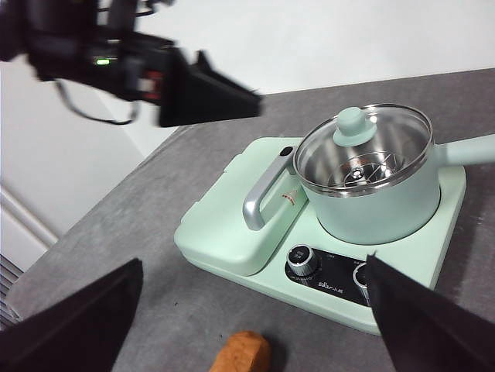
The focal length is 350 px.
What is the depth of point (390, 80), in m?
0.769
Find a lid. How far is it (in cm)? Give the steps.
Location: (372, 146)
Edges: (294, 159), (431, 142)
Apparent span = sqrt((431 - 294)^2 + (159 - 142)^2) = 138 px
Physical span: about 15.2 cm
Depth = focal length * physical span / apparent span = 350 * 15.2 / 138 = 38.6 cm
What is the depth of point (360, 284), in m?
0.358
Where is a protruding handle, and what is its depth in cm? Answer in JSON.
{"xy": [251, 212], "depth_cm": 44.8}
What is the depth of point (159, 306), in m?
0.557
